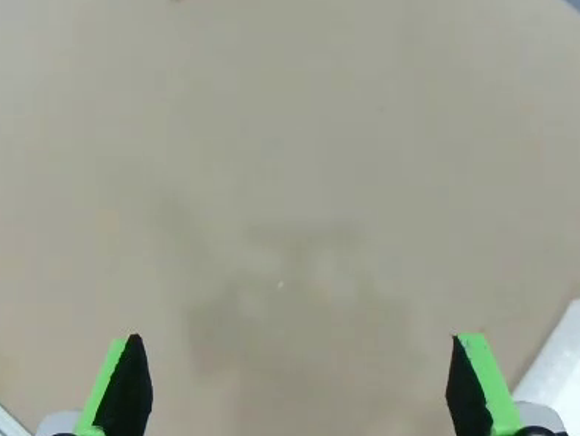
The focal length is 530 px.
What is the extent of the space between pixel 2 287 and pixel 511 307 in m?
0.420

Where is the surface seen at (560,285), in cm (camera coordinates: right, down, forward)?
(22.2, 5.7, 40.1)

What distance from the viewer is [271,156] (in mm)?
415

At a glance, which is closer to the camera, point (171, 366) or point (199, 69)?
point (171, 366)

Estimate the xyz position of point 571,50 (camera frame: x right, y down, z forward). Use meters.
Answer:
(0.257, -0.151, 0.424)

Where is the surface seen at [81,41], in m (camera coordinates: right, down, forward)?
(-0.184, -0.153, 0.428)

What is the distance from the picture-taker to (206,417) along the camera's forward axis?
0.393m

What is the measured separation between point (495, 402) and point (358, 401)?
311 millimetres

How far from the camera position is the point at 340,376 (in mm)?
396

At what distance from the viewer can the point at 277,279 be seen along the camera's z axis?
15.92 inches

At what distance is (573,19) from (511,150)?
0.507ft

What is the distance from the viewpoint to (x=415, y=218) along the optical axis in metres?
0.409

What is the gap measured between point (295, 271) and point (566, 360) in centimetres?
21.2

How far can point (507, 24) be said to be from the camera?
0.427 meters

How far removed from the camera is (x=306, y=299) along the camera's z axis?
1.320 ft

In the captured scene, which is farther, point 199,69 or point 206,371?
point 199,69

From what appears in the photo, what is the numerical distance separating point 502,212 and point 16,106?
42.3cm

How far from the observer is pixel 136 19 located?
1.410 ft

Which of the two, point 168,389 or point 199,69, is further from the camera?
point 199,69

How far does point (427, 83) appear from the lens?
1.382 feet

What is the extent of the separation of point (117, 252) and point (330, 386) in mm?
195
